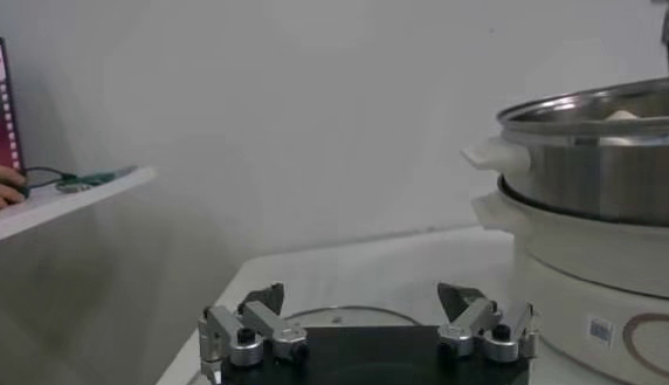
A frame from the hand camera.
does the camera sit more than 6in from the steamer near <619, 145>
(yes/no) Yes
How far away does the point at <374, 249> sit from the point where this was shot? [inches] Around 26.5in
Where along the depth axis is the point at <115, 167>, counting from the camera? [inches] Around 29.7in
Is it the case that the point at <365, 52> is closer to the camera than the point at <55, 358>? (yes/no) Yes
